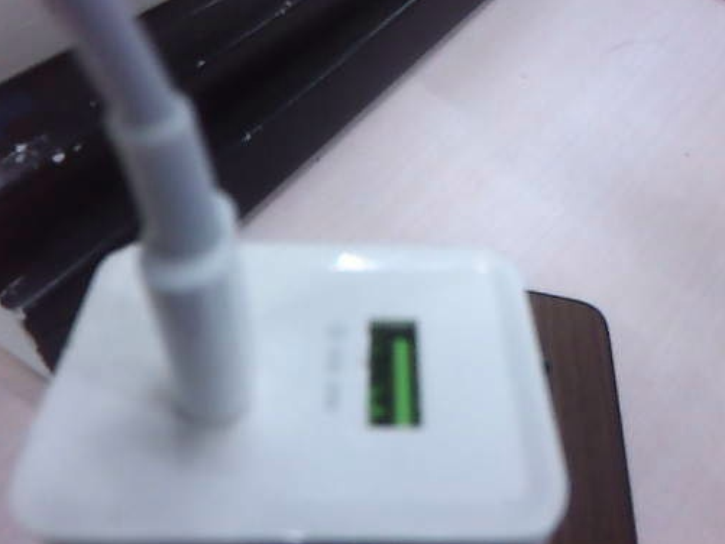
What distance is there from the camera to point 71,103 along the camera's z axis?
0.141 meters

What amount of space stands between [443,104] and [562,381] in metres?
0.124

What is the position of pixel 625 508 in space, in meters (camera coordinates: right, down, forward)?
(0.051, 0.046, 0.126)

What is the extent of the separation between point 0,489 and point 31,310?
1.52 inches

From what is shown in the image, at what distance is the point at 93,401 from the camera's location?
63mm

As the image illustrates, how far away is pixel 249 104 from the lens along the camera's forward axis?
7.06 inches

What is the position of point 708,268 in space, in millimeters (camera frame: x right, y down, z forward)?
(111, -1, 207)

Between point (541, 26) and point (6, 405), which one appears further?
point (541, 26)

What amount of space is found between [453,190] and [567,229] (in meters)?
0.038

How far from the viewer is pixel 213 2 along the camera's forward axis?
0.167 metres

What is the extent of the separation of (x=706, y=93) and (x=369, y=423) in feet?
0.839

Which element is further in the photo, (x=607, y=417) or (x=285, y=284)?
(x=607, y=417)

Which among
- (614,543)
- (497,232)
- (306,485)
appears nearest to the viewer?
(306,485)

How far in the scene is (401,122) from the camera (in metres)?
0.221

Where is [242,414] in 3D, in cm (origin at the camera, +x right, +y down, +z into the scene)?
(-1.1, 1.3, 6.2)

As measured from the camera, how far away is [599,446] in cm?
13.2

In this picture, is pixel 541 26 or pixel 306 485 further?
pixel 541 26

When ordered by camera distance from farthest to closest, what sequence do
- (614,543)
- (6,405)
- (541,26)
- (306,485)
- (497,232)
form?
(541,26), (497,232), (6,405), (614,543), (306,485)

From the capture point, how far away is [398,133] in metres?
0.218

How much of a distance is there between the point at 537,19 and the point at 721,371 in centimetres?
15.9

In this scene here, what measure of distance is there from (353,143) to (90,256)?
0.310 ft

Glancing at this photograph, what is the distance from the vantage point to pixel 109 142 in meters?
0.145

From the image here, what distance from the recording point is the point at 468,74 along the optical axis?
9.49 inches
